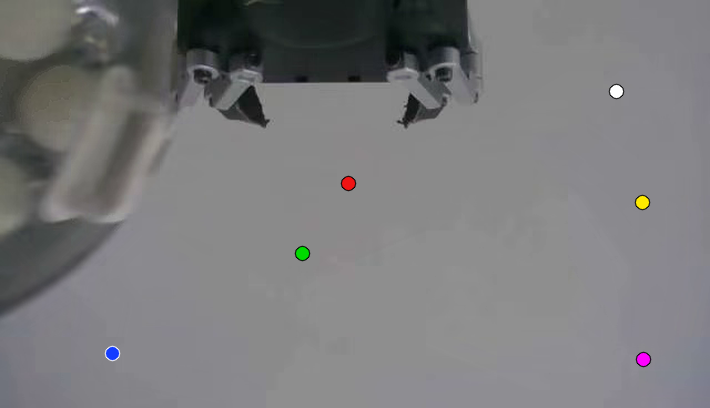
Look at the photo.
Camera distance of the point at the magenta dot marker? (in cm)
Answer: Looks like 48.6cm.
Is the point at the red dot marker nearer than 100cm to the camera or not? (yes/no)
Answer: yes
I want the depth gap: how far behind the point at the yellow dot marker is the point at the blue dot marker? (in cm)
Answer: The point at the blue dot marker sits 10.0cm further back.
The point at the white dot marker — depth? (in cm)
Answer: Somewhere near 48.0cm.
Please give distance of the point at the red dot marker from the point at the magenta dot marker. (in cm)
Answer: About 46.4cm, straight-line.
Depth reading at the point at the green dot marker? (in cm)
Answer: 54.3cm or so.
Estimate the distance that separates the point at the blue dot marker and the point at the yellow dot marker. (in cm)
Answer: My estimate is 81.3cm.
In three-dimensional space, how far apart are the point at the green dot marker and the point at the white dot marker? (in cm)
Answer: About 48.3cm, straight-line.
